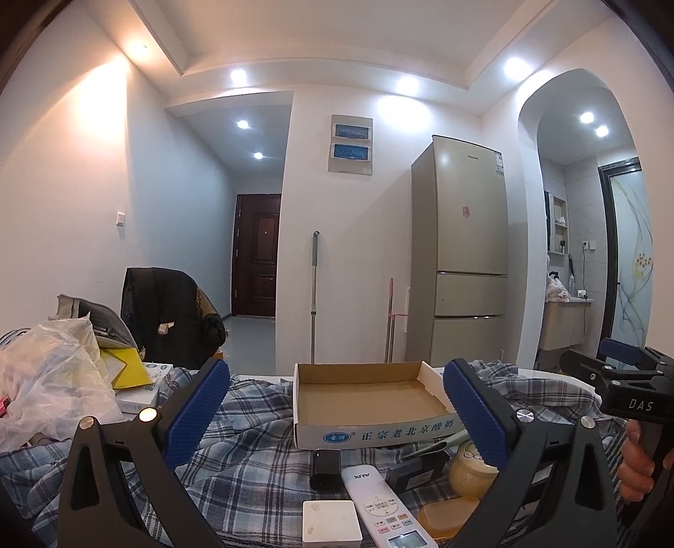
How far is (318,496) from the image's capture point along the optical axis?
0.623ft

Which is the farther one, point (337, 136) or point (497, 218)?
point (337, 136)

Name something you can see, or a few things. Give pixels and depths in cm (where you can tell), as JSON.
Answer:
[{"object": "fridge", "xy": [464, 261], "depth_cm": 134.4}, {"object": "white remote", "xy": [386, 506]}, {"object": "black chair", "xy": [169, 321], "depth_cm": 121.7}, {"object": "plastic bag", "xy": [51, 380]}, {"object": "black block", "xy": [325, 469], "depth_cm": 20.5}, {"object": "white square block", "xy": [332, 521]}]

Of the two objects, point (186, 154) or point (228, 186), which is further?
point (228, 186)

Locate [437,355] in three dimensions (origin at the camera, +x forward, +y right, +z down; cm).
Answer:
(138.0, 58.1, 40.6)

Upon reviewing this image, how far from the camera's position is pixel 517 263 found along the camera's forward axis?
5.083ft

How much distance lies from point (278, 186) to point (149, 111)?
9.536ft

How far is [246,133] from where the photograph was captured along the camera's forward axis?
2.53 meters

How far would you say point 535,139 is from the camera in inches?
54.61

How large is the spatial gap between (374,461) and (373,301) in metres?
1.58

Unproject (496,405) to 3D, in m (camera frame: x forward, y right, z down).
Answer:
(0.068, 0.053, 0.040)

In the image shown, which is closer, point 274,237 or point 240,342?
point 240,342

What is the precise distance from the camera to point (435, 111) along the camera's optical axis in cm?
177.2

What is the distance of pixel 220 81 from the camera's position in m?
1.50

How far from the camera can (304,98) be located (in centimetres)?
169.9

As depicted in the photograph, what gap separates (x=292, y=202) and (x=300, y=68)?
1.13 m

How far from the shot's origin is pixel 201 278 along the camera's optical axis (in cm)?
309.8

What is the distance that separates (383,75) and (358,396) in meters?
2.16
